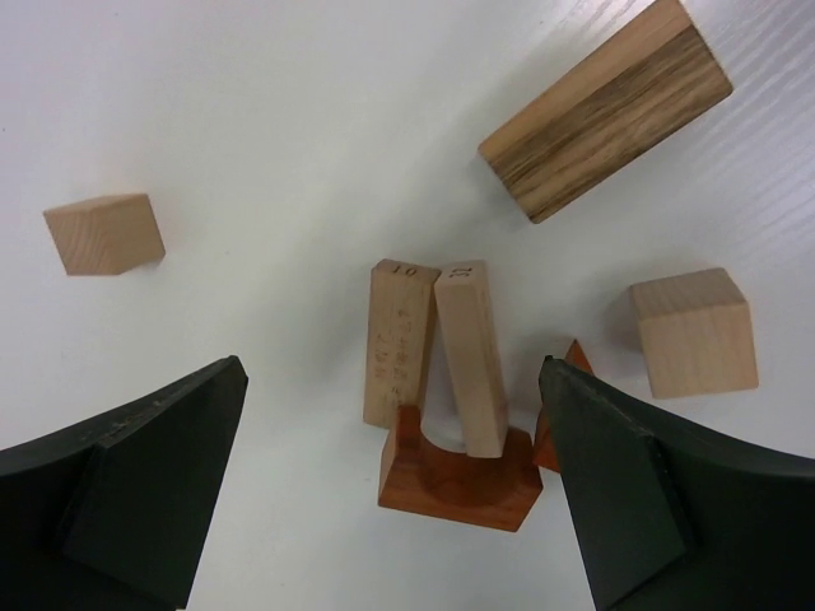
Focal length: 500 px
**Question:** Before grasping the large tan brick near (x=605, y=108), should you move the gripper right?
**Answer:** Yes.

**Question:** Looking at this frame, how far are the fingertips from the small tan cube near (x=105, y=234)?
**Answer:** 141 mm.

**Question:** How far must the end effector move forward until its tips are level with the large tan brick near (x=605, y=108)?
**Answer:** 43 mm.

